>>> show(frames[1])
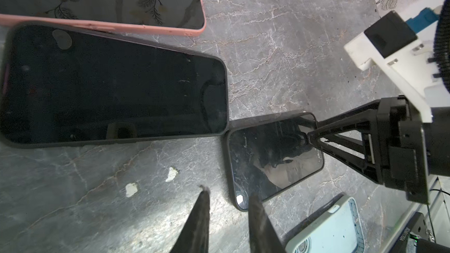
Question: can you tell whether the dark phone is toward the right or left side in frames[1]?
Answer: Left.

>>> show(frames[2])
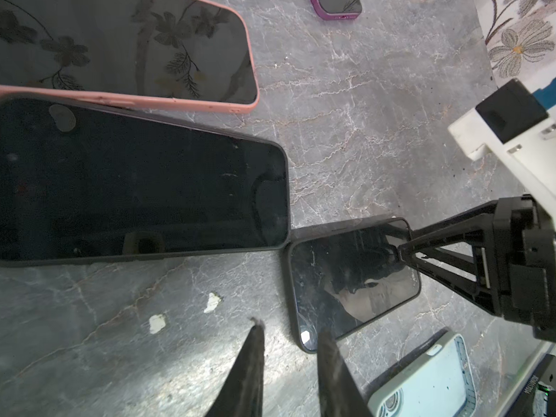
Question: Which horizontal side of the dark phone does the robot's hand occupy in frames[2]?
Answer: Right.

